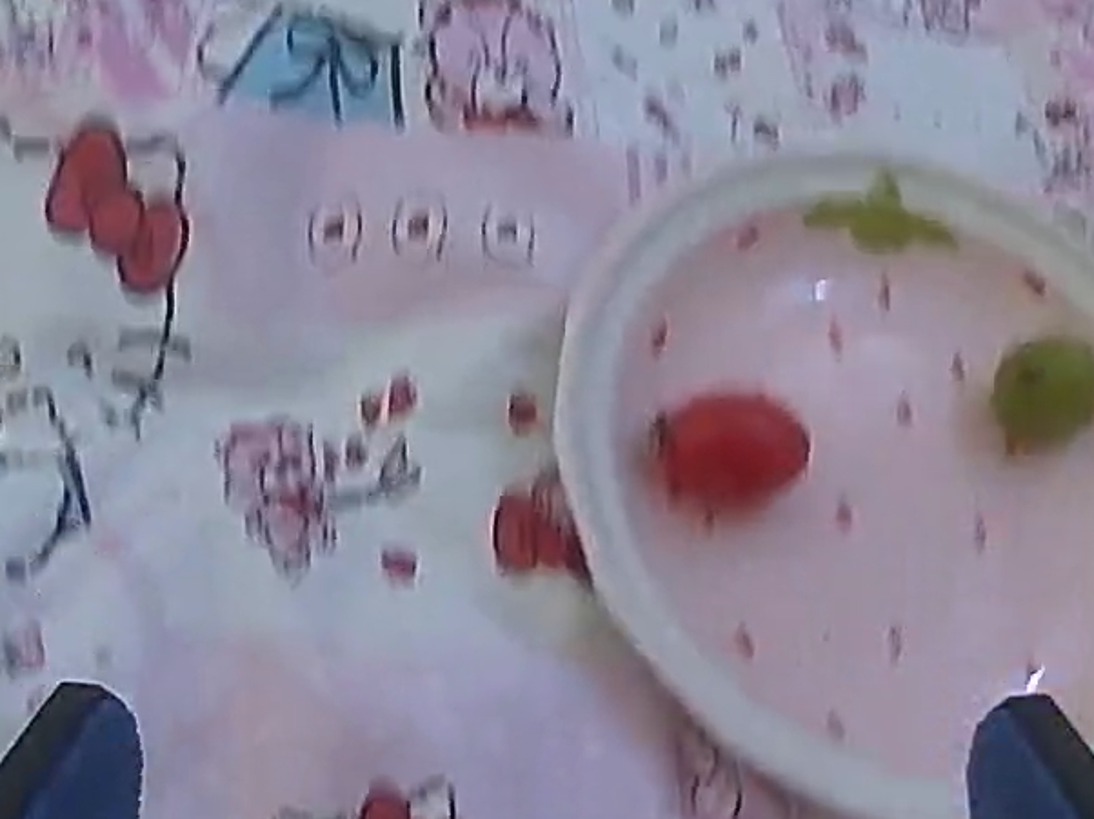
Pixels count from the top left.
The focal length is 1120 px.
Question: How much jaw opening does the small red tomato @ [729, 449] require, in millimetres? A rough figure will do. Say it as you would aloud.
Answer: thirty-nine millimetres

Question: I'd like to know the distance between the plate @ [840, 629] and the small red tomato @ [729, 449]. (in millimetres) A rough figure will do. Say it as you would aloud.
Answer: fifty-four millimetres

